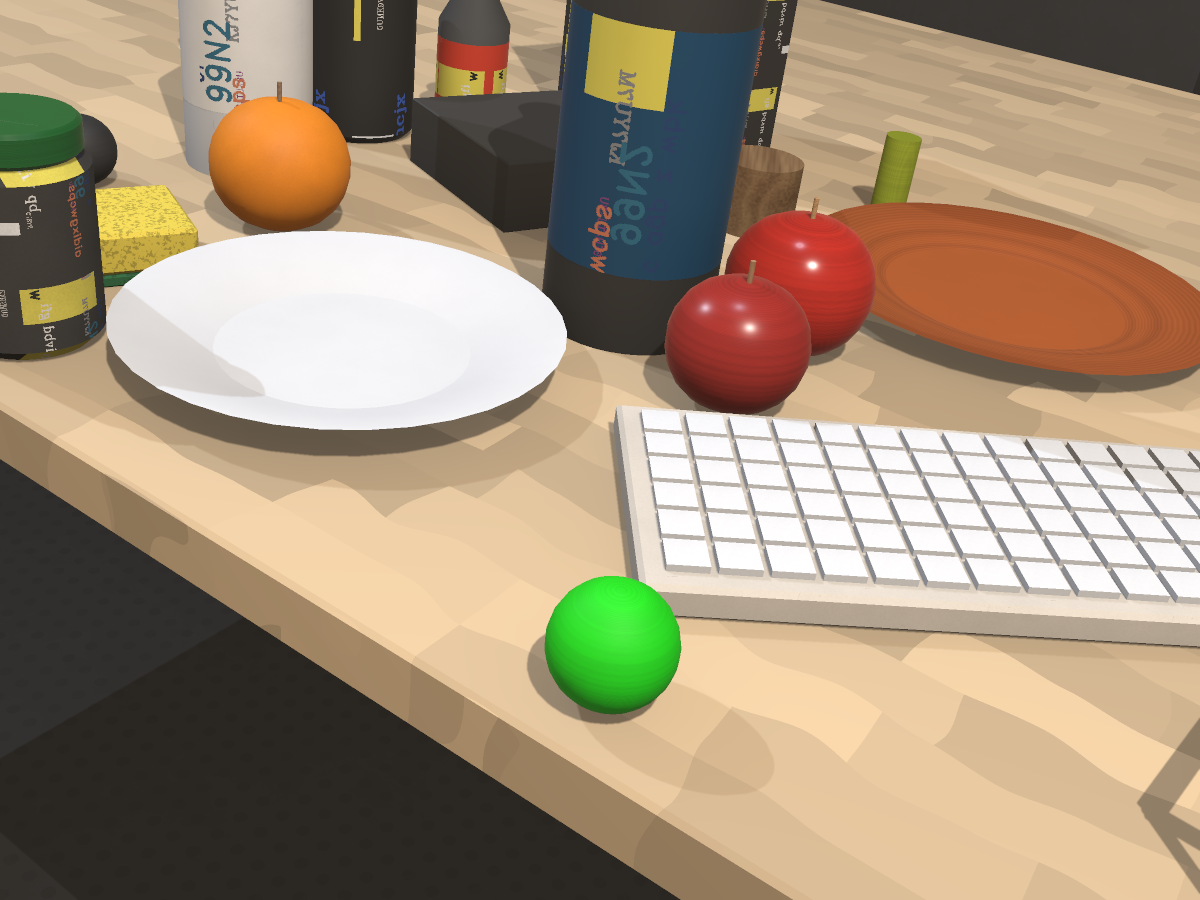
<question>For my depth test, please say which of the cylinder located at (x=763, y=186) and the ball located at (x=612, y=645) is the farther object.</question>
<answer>The farther one is the cylinder.</answer>
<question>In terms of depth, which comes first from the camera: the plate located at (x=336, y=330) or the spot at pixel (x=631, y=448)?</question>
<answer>The closer one is the spot at pixel (x=631, y=448).</answer>
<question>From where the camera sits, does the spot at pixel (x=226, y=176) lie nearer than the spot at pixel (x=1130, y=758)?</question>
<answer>No.</answer>
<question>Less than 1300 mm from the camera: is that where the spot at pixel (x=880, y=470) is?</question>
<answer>Yes.</answer>
